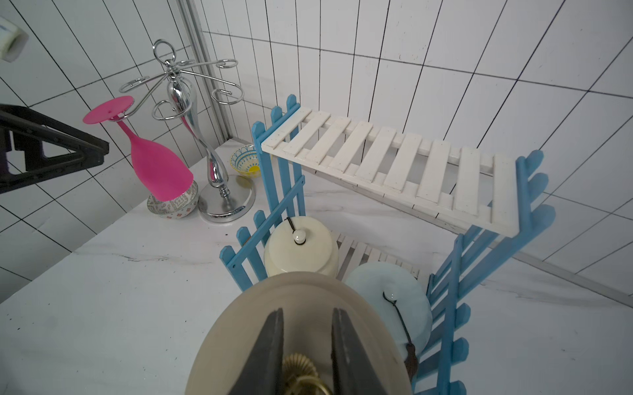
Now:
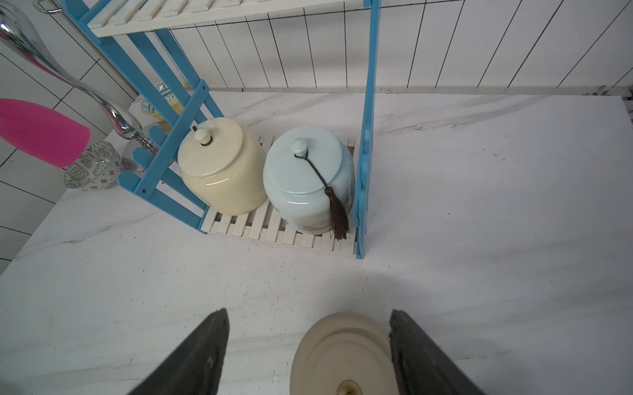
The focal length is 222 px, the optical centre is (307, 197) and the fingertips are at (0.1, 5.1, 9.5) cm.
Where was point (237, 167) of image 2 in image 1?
[320, 274]
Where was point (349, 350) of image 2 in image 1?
out of view
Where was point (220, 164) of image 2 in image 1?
[308, 268]
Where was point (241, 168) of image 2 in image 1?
[322, 275]
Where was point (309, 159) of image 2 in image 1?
[397, 306]
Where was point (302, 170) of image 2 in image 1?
[388, 313]
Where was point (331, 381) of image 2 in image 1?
out of view
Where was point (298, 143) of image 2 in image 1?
[391, 287]
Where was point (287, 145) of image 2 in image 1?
[376, 280]
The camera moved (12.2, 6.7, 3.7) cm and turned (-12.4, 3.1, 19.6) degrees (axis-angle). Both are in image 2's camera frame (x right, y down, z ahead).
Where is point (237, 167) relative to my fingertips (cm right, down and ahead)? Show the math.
Same point in image 1: (320, 274)
Lens distortion: small
Without the rotation = (320, 274) rotated by (12.4, -3.1, -19.6) degrees = (324, 218)
Parallax in x = 324 - 237 = 87 px
Pixels from centre = 324 - 307 = 17 px
Depth = (focal length * move right - pixels from centre * move ahead) / parallax = (222 * 12.2 - 17 * 3.7) / 87 = (2708.4 - 62.9) / 87 = 2645.5 / 87 = 30.4 cm
Right of the camera = (x - centre x) * depth / focal length = (237 - 307) * 30.4 / 222 = -9.6 cm
Down from the camera = (y - centre y) * depth / focal length = (167 - 197) * 30.4 / 222 = -4.1 cm
From the fingertips = (right, down, depth) - fingertips = (-9.6, -4.1, 30.4) - (0.1, 5.1, 9.5) = (-9.7, -9.2, 20.9) cm
Would closing now pinch that exact spot? no
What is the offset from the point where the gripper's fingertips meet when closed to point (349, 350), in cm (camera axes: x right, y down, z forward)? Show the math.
Same point in image 1: out of view, so can't triangulate
Depth: about 19.9 cm
Right of the camera: about 3.8 cm
Down from the camera: about 12.8 cm
From the fingertips = (right, down, depth) - fingertips = (3.8, 12.8, 19.9) - (0.1, 5.1, 9.5) = (3.7, 7.7, 10.4) cm
Would closing now pinch that exact spot? no
